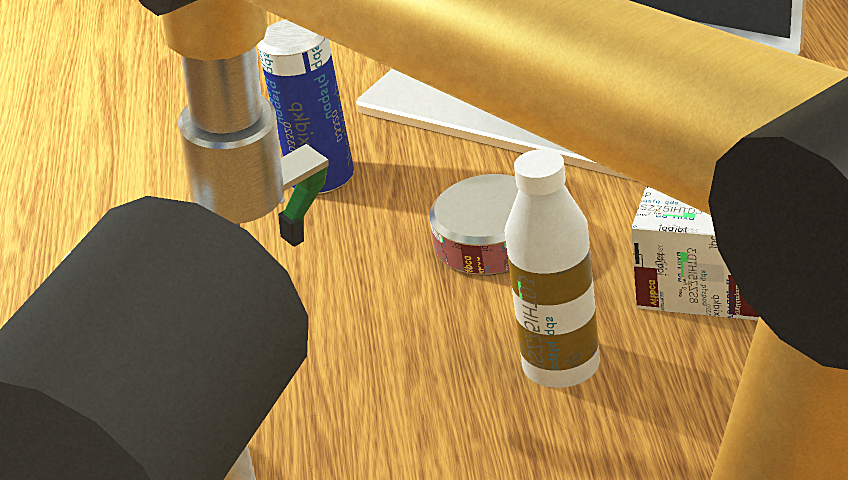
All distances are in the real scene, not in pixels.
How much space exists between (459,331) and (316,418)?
0.394 ft

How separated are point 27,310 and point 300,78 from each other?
0.692 metres

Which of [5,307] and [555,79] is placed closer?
[555,79]

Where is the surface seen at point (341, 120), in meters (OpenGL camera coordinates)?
(-0.064, 0.092, -1.194)

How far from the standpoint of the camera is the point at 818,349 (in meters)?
0.455

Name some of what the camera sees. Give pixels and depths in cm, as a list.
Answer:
- bottle (551, 275): 94.7 cm

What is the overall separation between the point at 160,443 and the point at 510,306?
25.41 inches

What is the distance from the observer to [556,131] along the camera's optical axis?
55.1 centimetres

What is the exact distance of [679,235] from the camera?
3.295ft

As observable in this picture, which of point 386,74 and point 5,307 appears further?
point 386,74

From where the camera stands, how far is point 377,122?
4.240ft

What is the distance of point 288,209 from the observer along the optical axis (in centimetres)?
98.7

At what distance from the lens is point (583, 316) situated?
0.975m

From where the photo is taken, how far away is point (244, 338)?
18.93 inches

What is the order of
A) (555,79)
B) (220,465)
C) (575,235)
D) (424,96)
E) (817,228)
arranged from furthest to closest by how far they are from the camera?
1. (424,96)
2. (575,235)
3. (555,79)
4. (220,465)
5. (817,228)

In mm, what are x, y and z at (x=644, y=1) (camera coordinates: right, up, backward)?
(190, 206, -1333)

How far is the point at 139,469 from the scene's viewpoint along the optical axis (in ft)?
1.440

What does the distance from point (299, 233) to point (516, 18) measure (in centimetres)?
45.0
